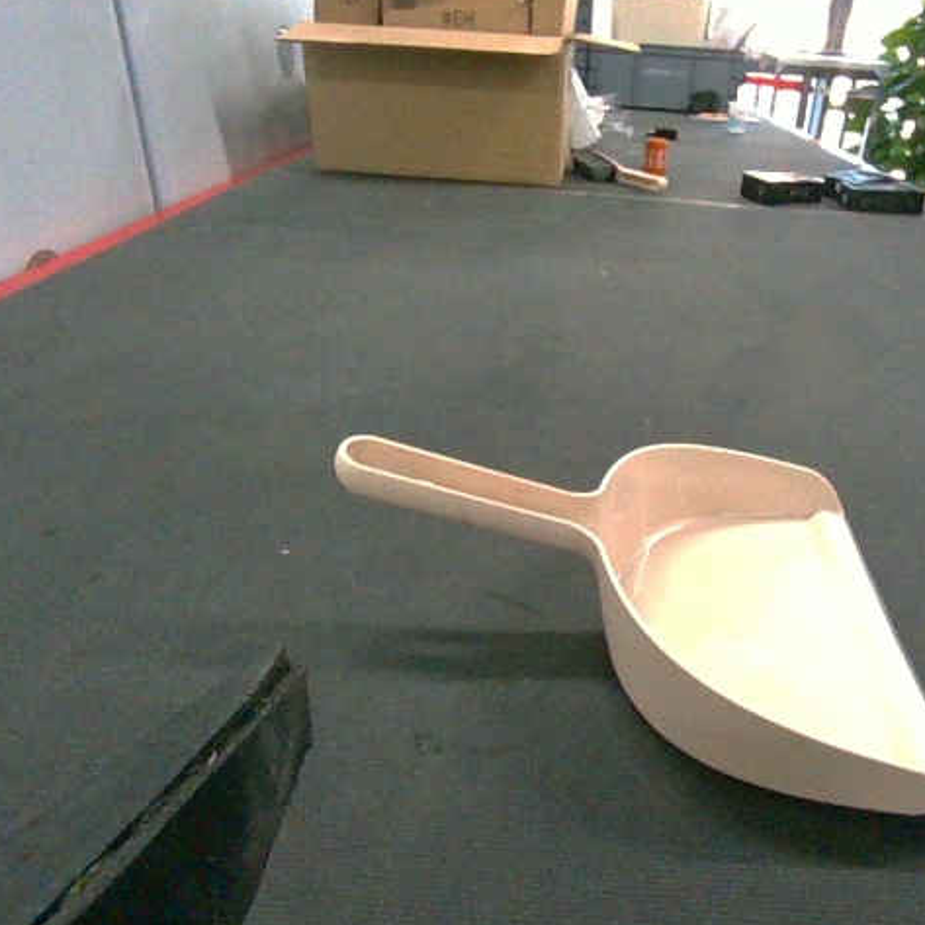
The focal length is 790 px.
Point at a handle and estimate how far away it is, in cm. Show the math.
Position in the image: (384, 470)
Edge pixels: (337, 457), (584, 524)
Size in the image = √((584 - 337)² + (524 - 457)²) = 256 px
Actual size ≈ 12.4 cm
Depth = focal length × actual size / size in the image = 790 × 12.4 / 256 = 38.3 cm
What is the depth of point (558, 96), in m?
1.392
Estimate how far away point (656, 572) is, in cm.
44.9
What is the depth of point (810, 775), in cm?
31.2
